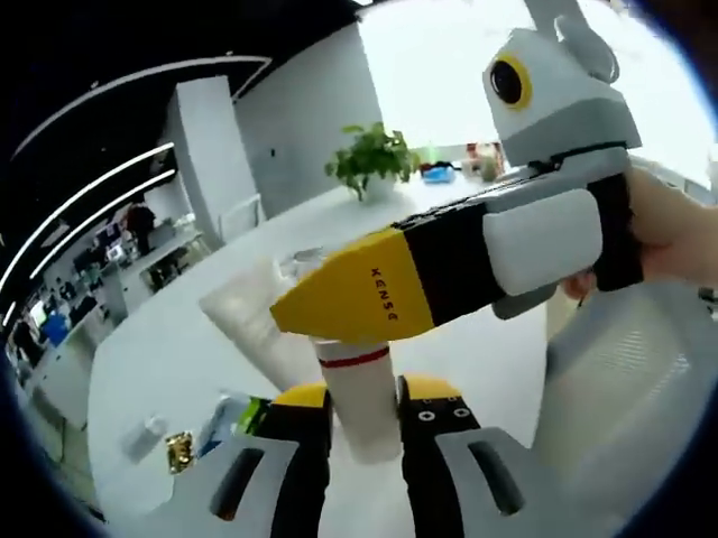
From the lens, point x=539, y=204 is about 4 cm away.
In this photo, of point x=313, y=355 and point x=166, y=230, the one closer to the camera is point x=313, y=355.
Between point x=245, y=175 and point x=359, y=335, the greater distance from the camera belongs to point x=245, y=175.
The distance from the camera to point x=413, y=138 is 210 cm.
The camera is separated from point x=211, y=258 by 88 cm.
